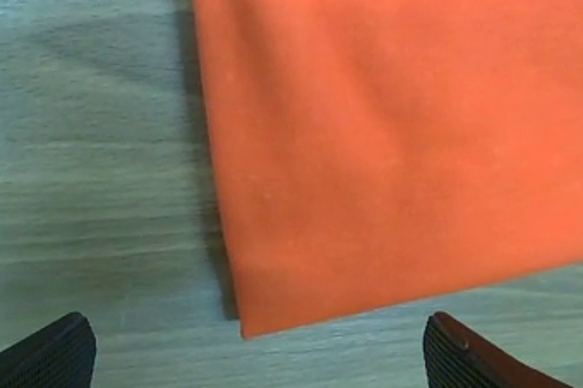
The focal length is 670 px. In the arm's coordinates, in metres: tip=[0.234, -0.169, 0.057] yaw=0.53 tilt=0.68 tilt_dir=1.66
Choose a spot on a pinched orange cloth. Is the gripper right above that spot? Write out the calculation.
Pinched orange cloth: at (504, 54)
Where the gripper would land: (208, 261)
Gap right in the image ≈ 0.084 m
Gap up in the image ≈ 0.056 m
Image right, in the arm's axes = (cos(yaw), sin(yaw)) = (cos(0.53), sin(0.53)) = (0.863, 0.506)
Image up, in the arm's axes = (-sin(yaw), cos(yaw)) = (-0.506, 0.863)
Move = gap right * image right + gap up * image up = 0.084 * (0.863, 0.506) + 0.056 * (-0.506, 0.863) = (0.044, 0.091) m
New position = tip + move = (0.234, -0.169) + (0.044, 0.091) = (0.278, -0.078) m
Length of the move = sqrt(0.044^2 + 0.091^2) = 0.101 m
Lined up (within 0.02 m)? 0.101 >= 0.02, so no
